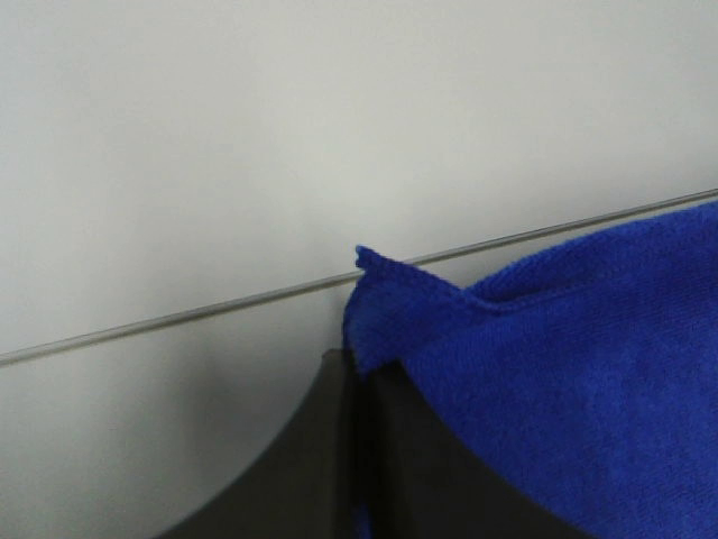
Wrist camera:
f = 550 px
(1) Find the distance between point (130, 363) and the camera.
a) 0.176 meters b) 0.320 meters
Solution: a)
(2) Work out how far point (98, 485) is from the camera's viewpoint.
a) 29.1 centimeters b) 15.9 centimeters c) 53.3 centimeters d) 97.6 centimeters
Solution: b)
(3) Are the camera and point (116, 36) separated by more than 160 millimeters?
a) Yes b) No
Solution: a)
